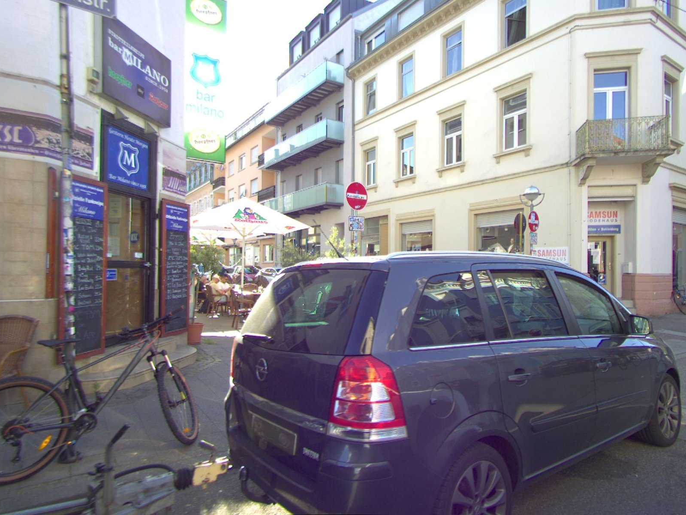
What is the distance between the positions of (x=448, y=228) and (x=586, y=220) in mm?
5143

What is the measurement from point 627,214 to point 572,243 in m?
1.96

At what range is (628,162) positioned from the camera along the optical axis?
13.2m

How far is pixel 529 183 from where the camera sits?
14.7 m

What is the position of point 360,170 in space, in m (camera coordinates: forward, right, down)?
(23.04, 1.07, -4.53)

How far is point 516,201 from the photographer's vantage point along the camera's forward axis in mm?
15128

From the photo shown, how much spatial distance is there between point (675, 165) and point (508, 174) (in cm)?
527

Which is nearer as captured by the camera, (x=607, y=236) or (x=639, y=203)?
(x=639, y=203)

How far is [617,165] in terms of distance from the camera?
13238 millimetres

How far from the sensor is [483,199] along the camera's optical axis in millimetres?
16206

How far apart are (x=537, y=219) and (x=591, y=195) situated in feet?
5.64

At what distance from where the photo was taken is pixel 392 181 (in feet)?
68.4

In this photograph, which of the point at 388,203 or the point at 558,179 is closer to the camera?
the point at 558,179

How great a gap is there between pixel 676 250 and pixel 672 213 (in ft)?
5.92

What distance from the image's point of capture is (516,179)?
15074mm

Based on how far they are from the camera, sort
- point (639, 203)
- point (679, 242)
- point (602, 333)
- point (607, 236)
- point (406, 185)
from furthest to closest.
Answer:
point (406, 185)
point (679, 242)
point (607, 236)
point (639, 203)
point (602, 333)

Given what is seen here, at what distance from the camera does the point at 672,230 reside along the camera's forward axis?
15.8 meters

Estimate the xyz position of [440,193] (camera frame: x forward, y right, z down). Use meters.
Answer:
(18.12, 4.29, -2.62)

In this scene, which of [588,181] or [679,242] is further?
[679,242]

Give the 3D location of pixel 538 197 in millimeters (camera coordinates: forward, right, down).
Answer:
(14411, 6727, -1969)

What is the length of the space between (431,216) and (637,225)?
7.52 metres

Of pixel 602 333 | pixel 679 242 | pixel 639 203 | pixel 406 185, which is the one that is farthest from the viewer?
pixel 406 185

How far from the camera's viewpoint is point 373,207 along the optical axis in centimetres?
2197
